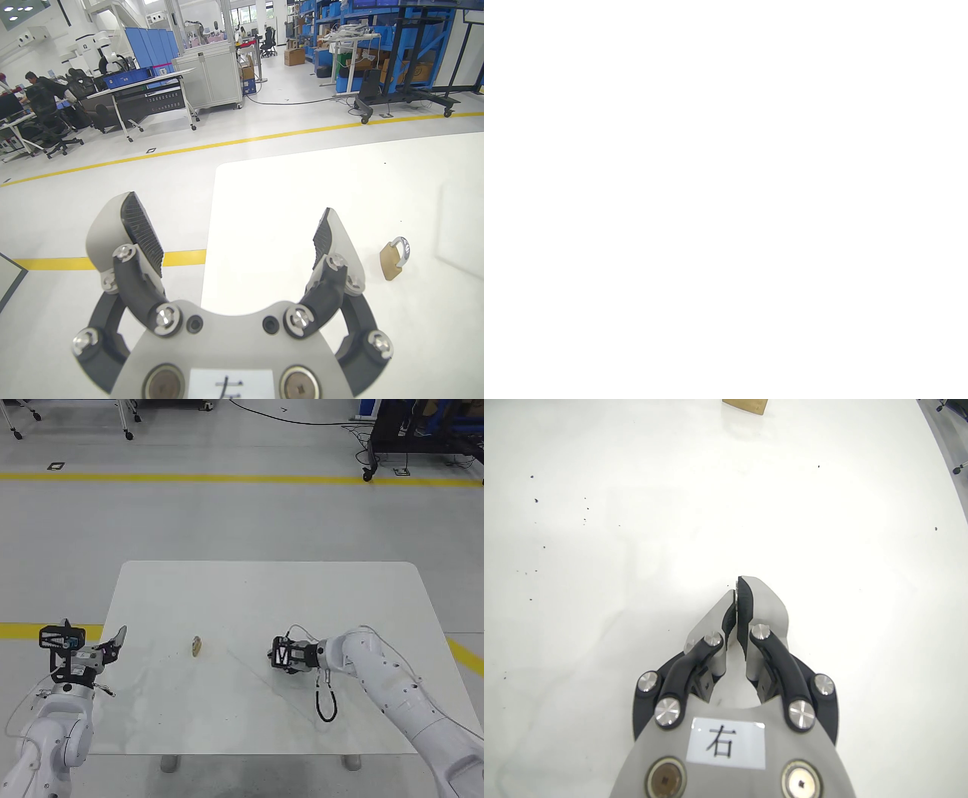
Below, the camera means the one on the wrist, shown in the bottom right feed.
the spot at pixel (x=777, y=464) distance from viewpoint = 173 millimeters
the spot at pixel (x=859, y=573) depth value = 169 millimeters
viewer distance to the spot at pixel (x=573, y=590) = 123 millimeters
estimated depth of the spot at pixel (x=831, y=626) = 153 millimeters
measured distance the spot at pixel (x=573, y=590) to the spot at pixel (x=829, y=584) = 205 millimeters
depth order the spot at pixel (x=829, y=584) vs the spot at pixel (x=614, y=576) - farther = the spot at pixel (x=829, y=584)
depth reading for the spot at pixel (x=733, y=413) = 175 millimeters
